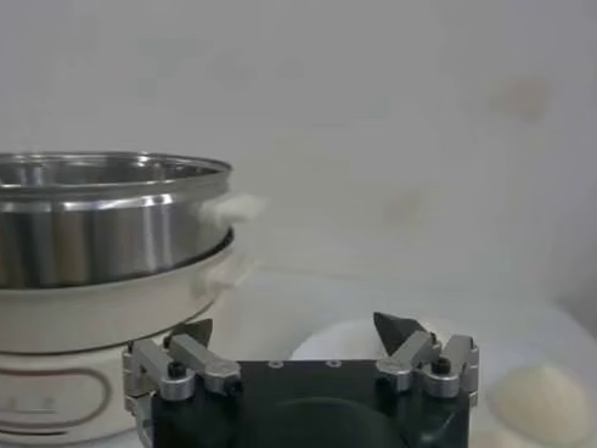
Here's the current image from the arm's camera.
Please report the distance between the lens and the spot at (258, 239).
72.2 cm.
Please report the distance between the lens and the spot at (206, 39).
65.2 cm.
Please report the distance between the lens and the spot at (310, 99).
65.2 cm.
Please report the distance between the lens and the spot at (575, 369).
47.3 cm.
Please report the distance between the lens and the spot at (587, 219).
64.1 cm.
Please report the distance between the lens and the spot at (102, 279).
30.2 cm.
